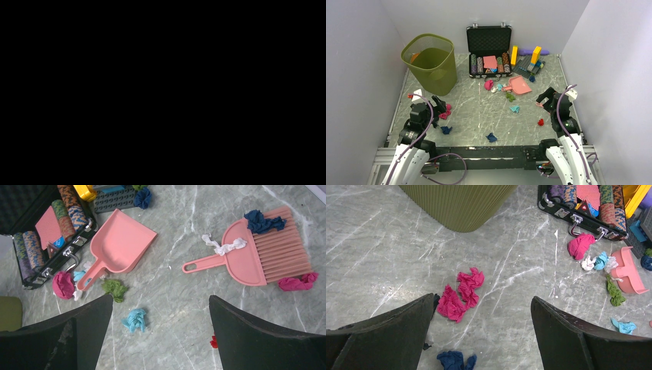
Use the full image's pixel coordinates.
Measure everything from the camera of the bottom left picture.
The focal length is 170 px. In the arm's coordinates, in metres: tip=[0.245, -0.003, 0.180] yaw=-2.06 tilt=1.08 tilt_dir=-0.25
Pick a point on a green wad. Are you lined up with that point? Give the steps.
Green wad: pixel (114, 289)
Spot straight below the gripper: (203, 300)
Error right in the picture: about -0.195 m
Error up in the picture: about 0.025 m
Picture right, in the arm's axes = (cos(yaw), sin(yaw)) = (cos(-2.06), sin(-2.06)) = (-0.470, -0.883)
Picture up, in the arm's axes = (-sin(yaw), cos(yaw)) = (0.883, -0.470)
Move = error right * picture right + error up * picture up = -0.195 * (-0.470, -0.883) + 0.025 * (0.883, -0.470) = (0.114, 0.160) m
Target = tip + move = (0.245, -0.003) + (0.114, 0.160) = (0.359, 0.157) m
Length of the move = sqrt(0.114^2 + 0.160^2) = 0.196 m
Lined up (within 0.02 m)? 0.196 >= 0.02, so no
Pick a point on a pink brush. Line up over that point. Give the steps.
Pink brush: pixel (246, 262)
Spot straight below the gripper: (203, 300)
Error right in the picture: about 0.077 m
Error up in the picture: about 0.062 m
Picture right, in the arm's axes = (cos(yaw), sin(yaw)) = (cos(-2.06), sin(-2.06)) = (-0.470, -0.883)
Picture up, in the arm's axes = (-sin(yaw), cos(yaw)) = (0.883, -0.470)
Move = error right * picture right + error up * picture up = 0.077 * (-0.470, -0.883) + 0.062 * (0.883, -0.470) = (0.019, -0.097) m
Target = tip + move = (0.245, -0.003) + (0.019, -0.097) = (0.264, -0.100) m
Length of the move = sqrt(0.019^2 + (-0.097)^2) = 0.099 m
Lined up before moving (within 0.02 m)? 0.099 >= 0.02, so no
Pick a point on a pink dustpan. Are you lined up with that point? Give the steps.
Pink dustpan: pixel (123, 242)
Spot straight below the gripper: (203, 300)
Error right in the picture: about -0.186 m
Error up in the picture: about 0.139 m
Picture right, in the arm's axes = (cos(yaw), sin(yaw)) = (cos(-2.06), sin(-2.06)) = (-0.470, -0.883)
Picture up, in the arm's axes = (-sin(yaw), cos(yaw)) = (0.883, -0.470)
Move = error right * picture right + error up * picture up = -0.186 * (-0.470, -0.883) + 0.139 * (0.883, -0.470) = (0.210, 0.099) m
Target = tip + move = (0.245, -0.003) + (0.210, 0.099) = (0.455, 0.096) m
Length of the move = sqrt(0.210^2 + 0.099^2) = 0.232 m
Lined up (within 0.02 m)? 0.232 >= 0.02, so no
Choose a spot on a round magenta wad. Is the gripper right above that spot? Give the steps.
Round magenta wad: pixel (63, 284)
Spot straight below the gripper: (203, 300)
Error right in the picture: about -0.354 m
Error up in the picture: about 0.043 m
Picture right, in the arm's axes = (cos(yaw), sin(yaw)) = (cos(-2.06), sin(-2.06)) = (-0.470, -0.883)
Picture up, in the arm's axes = (-sin(yaw), cos(yaw)) = (0.883, -0.470)
Move = error right * picture right + error up * picture up = -0.354 * (-0.470, -0.883) + 0.043 * (0.883, -0.470) = (0.204, 0.292) m
Target = tip + move = (0.245, -0.003) + (0.204, 0.292) = (0.449, 0.289) m
Length of the move = sqrt(0.204^2 + 0.292^2) = 0.356 m
Lined up (within 0.02 m)? 0.356 >= 0.02, so no
